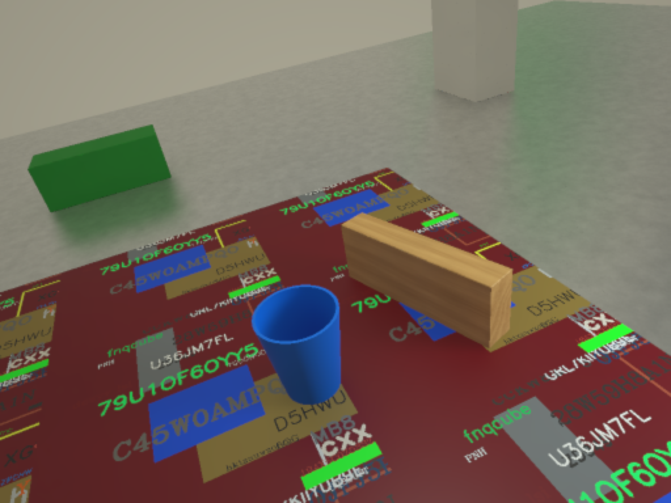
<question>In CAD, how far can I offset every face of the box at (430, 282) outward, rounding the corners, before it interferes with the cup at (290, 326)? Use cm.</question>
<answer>11.3</answer>
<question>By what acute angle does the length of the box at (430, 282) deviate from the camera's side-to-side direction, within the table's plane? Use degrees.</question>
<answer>48</answer>
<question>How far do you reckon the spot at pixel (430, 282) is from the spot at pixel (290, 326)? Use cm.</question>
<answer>16.2</answer>
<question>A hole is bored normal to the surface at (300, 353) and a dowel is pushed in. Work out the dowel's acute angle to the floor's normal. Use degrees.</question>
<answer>82</answer>
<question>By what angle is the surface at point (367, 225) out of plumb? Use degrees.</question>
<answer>90</answer>
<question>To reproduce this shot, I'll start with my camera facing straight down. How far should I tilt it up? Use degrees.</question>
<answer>57</answer>
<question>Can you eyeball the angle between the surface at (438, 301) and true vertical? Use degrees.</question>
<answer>0</answer>
